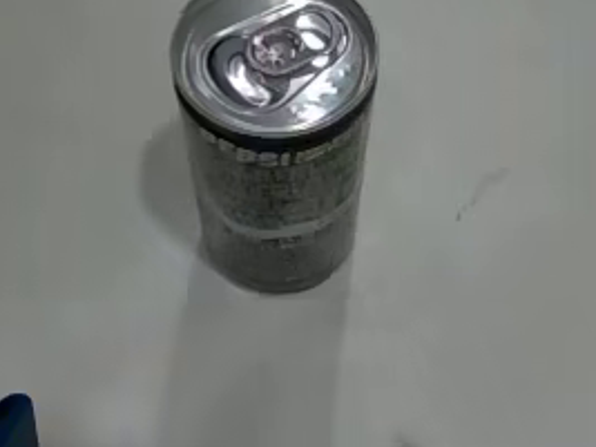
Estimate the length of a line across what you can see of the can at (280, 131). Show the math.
Actual span ≈ 4.7 cm
Edge pixels: (184, 131), (369, 131)
Span in the image = 369 − 184 = 185 px
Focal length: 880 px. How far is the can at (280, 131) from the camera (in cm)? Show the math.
Distance = focal length × actual span ÷ span in the image = 880 × 4.7 ÷ 185 = 22.4 cm
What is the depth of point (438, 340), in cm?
28.4
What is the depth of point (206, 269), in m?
0.29
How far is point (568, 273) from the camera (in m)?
0.30
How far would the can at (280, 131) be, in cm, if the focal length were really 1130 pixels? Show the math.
Distance = focal length × actual span ÷ span in the image = 1130 × 4.7 ÷ 185 = 28.7 cm
